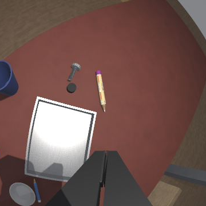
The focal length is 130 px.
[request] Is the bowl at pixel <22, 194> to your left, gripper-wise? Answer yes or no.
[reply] Yes.
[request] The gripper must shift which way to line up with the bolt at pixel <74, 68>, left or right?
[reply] Left.
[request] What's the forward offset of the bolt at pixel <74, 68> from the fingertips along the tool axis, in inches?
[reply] 12.2 in.
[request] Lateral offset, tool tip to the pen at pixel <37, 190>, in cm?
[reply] 22.8 cm to the left.
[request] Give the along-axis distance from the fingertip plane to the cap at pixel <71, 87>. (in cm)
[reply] 28.3 cm.
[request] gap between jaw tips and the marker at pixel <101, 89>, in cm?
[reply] 32.7 cm.
